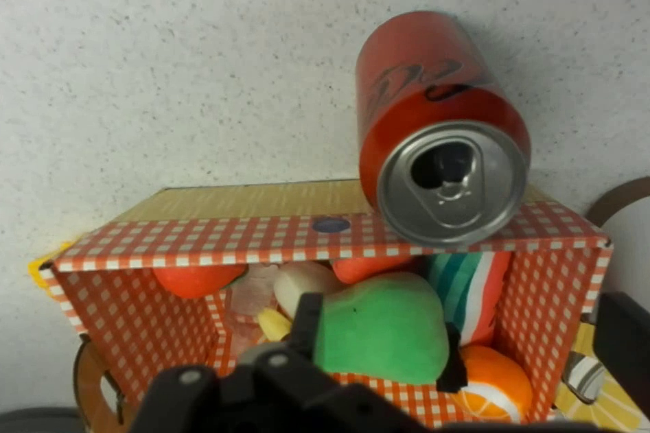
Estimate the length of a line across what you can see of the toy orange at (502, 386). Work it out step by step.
True size ≈ 4.2 cm
Endpoints: (465, 379), (532, 393)
Size in the image = sqrt((532 - 465)^2 + (393 - 379)^2) = 68 px
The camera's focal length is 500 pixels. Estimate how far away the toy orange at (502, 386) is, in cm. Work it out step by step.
Distance = focal length * true size / size in the image = 500 * 4.2 / 68 = 30.9 cm
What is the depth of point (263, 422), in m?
0.12
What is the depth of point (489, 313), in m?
0.32
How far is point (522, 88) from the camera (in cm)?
27.8
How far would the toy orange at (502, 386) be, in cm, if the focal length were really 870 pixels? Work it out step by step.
Distance = focal length * true size / size in the image = 870 * 4.2 / 68 = 53.7 cm
